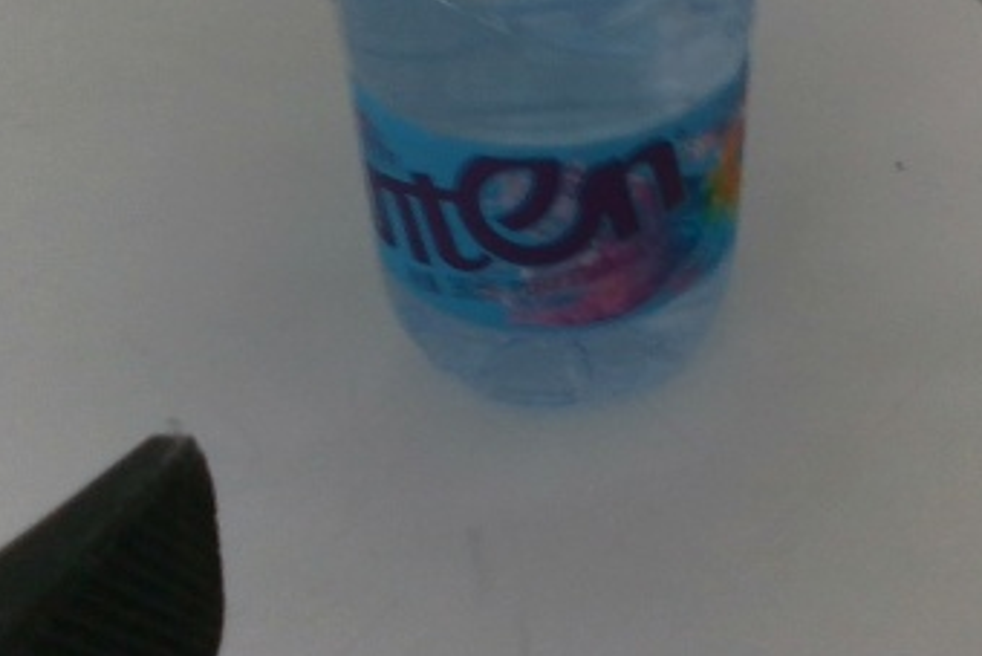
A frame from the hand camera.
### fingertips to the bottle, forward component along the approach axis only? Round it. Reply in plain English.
Around 0.08 m forward.

